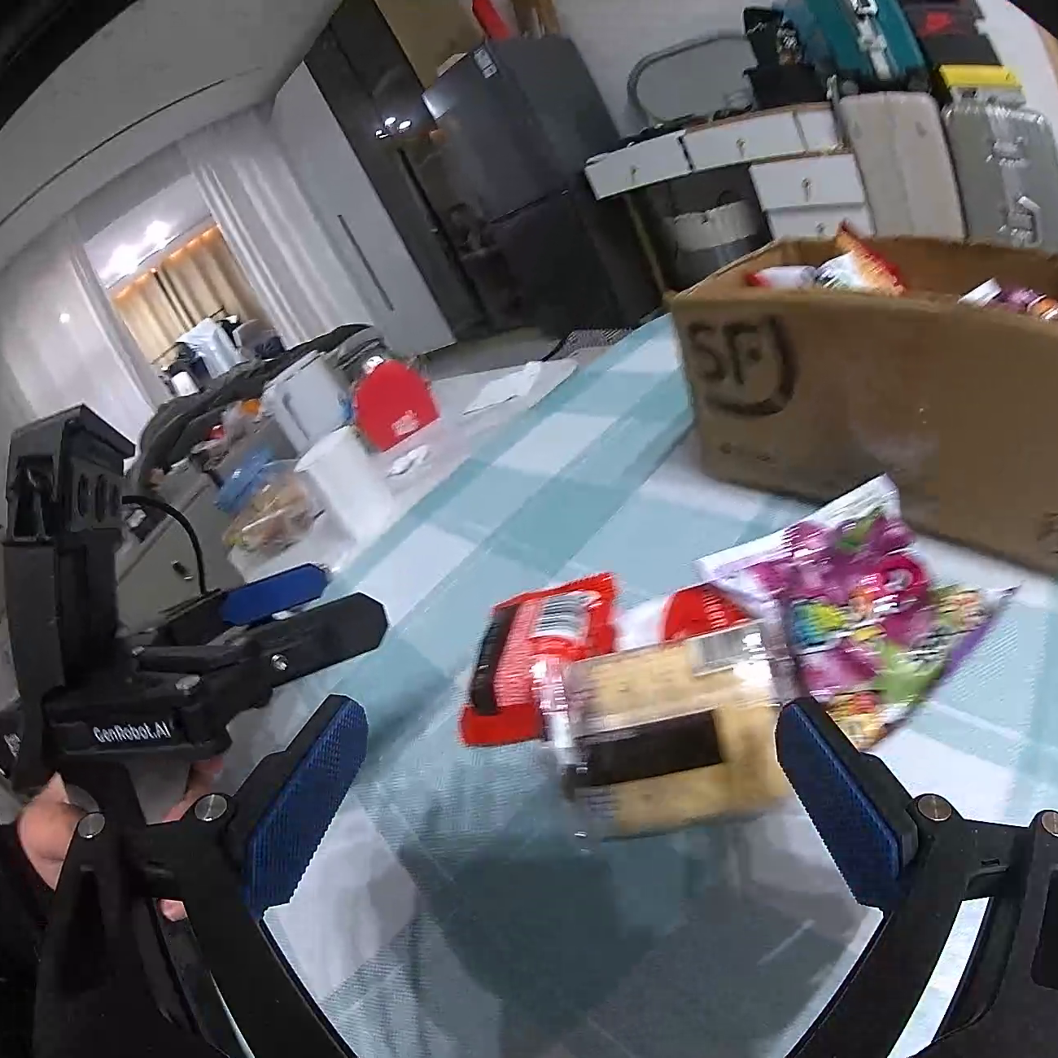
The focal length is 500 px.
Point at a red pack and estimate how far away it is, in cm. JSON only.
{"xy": [555, 626], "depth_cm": 21.9}
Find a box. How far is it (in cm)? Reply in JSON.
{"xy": [989, 413], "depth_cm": 13.3}
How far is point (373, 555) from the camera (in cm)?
41.0
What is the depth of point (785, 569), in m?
0.185
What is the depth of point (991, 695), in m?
0.139
